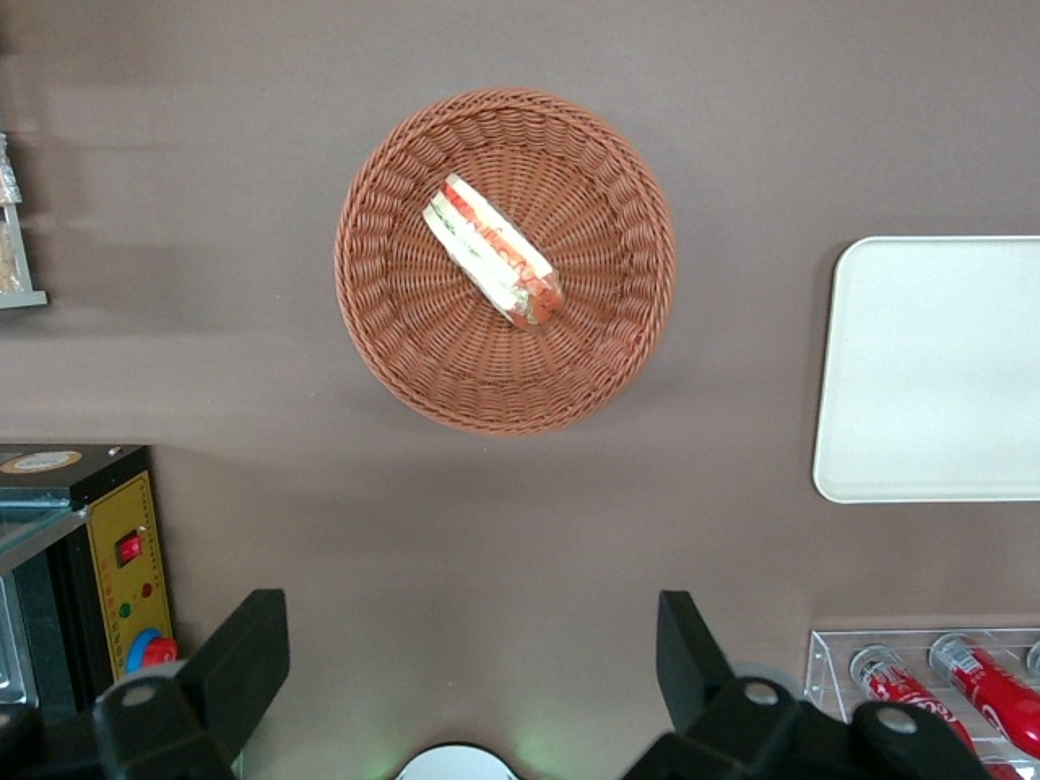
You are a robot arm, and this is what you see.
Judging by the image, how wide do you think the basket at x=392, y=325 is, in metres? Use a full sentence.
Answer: From the image, the width of the basket at x=392, y=325 is estimated at 0.290 metres.
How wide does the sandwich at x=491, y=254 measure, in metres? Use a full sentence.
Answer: In reality, the sandwich at x=491, y=254 is 0.051 metres wide.
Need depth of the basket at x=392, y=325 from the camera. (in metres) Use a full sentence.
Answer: The camera's distance to the basket at x=392, y=325 comes out to 0.587 metres.
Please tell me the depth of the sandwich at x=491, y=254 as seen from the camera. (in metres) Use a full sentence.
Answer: Seen from the camera, the sandwich at x=491, y=254 lies at a depth of 0.495 metres.
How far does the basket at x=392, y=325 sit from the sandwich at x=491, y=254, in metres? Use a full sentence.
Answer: A string stretched from the sandwich at x=491, y=254 to the basket at x=392, y=325 would measure 0.141 metres.
